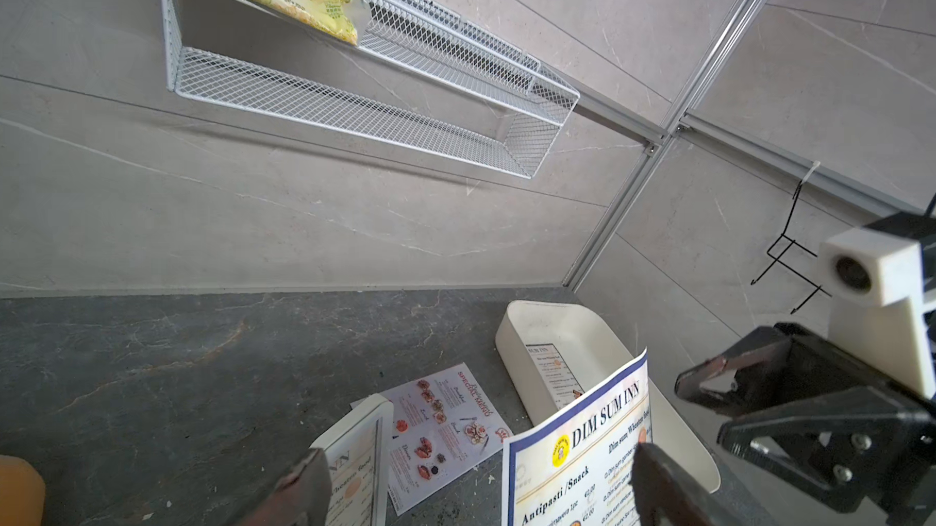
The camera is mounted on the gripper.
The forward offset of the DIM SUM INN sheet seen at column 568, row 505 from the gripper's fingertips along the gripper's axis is 4 centimeters.
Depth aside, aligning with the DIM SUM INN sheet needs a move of 4 centimeters right and 8 centimeters down.
